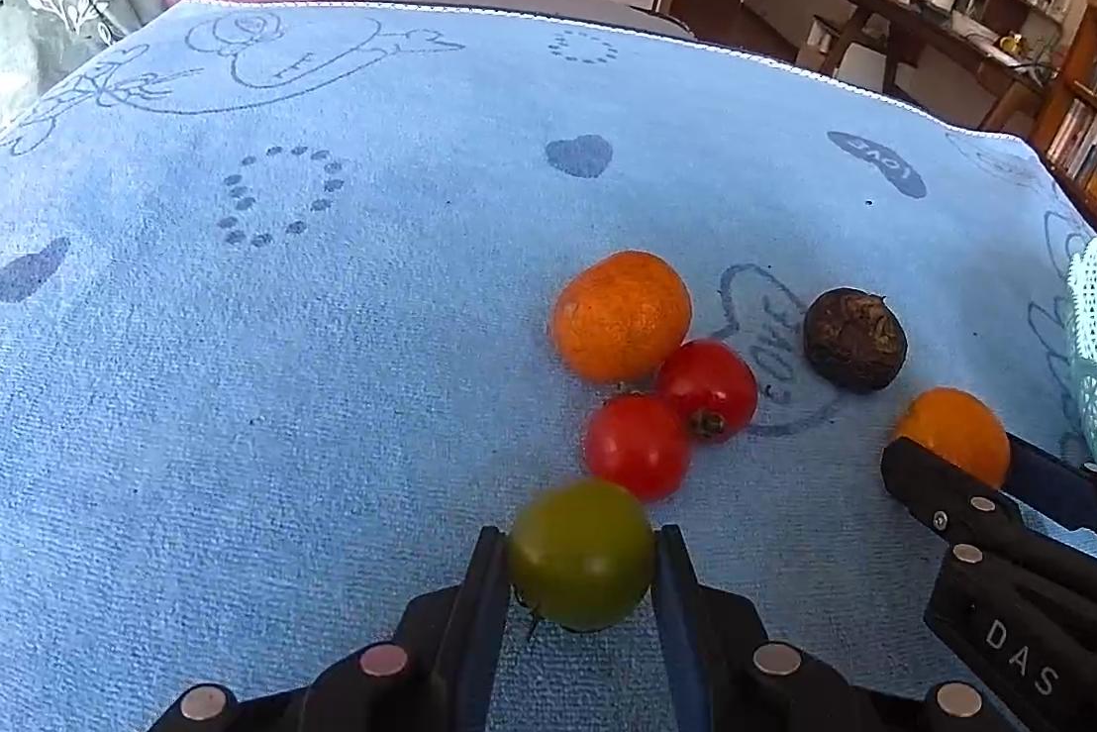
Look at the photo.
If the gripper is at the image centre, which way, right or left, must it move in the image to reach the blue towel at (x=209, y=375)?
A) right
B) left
B)
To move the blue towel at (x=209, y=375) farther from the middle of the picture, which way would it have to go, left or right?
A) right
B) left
B)
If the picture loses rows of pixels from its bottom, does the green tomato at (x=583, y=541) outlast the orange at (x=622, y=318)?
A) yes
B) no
B)
